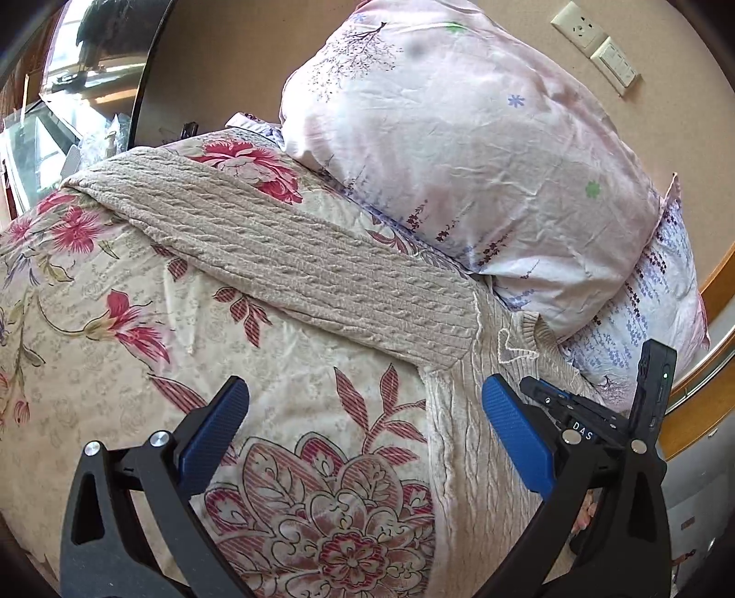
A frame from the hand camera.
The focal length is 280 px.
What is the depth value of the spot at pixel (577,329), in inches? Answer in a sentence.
Seen from the camera, the spot at pixel (577,329) lies at a depth of 13.6 in.
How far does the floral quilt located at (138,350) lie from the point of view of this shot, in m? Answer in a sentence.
The depth of the floral quilt located at (138,350) is 0.106 m.
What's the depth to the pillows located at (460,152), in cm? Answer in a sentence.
Along the camera's viewing axis, the pillows located at (460,152) is 24.2 cm out.
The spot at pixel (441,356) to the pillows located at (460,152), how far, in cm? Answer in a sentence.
Measured point to point, the spot at pixel (441,356) and the pillows located at (460,152) are 19.6 cm apart.
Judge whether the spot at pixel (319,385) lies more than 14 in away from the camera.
no
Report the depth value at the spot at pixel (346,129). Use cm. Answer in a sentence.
Seen from the camera, the spot at pixel (346,129) lies at a depth of 25.5 cm.
